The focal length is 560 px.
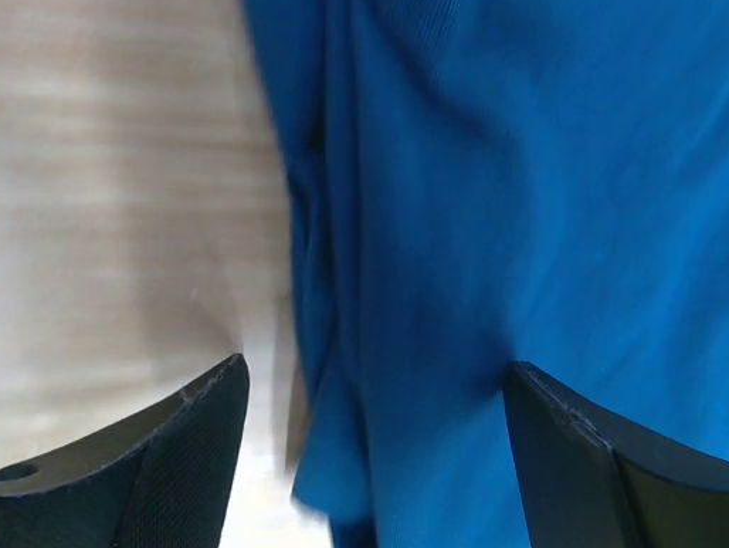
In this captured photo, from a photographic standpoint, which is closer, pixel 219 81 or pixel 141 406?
pixel 219 81

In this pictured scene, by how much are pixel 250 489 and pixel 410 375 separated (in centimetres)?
7.0

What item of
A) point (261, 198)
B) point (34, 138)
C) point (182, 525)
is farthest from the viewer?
point (261, 198)

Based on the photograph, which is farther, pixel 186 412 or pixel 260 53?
pixel 260 53

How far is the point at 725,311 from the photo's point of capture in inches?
7.23

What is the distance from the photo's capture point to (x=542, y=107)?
0.131 m

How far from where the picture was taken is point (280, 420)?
167mm

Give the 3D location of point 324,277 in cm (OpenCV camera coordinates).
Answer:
(-1.0, 0.1, 14.3)

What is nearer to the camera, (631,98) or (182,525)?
(182,525)

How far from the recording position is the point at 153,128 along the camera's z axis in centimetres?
12.8

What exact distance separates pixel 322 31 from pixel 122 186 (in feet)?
0.186

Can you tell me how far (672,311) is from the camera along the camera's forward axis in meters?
0.176

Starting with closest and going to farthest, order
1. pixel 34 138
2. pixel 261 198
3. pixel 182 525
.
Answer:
1. pixel 182 525
2. pixel 34 138
3. pixel 261 198

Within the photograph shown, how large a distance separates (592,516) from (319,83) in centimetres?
10.3

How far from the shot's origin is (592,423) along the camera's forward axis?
95 millimetres

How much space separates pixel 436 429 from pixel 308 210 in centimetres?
6.7

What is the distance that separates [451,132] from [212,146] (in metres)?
0.056

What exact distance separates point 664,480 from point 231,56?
0.118 metres

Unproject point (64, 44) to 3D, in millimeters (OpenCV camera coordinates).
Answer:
(-61, -46, 117)

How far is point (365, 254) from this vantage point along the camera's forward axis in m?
0.130

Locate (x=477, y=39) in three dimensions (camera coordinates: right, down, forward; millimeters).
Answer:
(24, -50, 119)

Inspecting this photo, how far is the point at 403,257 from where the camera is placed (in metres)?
0.130

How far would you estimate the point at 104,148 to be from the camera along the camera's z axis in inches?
4.96
